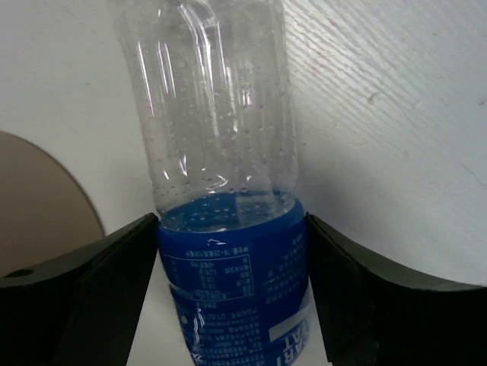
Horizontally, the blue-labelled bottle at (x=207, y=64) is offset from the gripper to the left.
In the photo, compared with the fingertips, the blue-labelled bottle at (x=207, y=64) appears higher.
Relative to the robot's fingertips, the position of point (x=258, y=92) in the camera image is higher.
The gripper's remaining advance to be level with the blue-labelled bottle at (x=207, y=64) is 2.4 inches.
